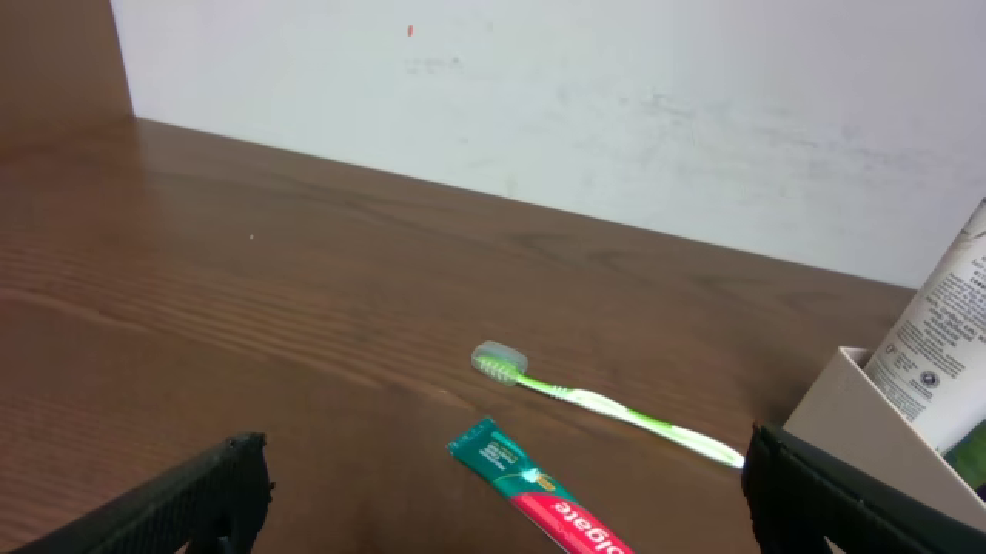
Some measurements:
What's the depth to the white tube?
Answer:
24.3 centimeters
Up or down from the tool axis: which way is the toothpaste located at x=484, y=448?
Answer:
Down
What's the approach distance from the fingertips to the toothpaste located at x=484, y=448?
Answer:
14.6 centimeters
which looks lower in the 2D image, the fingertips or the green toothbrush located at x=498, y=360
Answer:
The fingertips
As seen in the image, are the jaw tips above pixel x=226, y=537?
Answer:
Yes
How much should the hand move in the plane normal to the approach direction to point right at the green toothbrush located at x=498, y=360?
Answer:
Right 0.2 centimeters, down 13.7 centimeters
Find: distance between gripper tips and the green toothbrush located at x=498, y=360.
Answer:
26.1 centimeters
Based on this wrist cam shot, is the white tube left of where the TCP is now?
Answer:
No
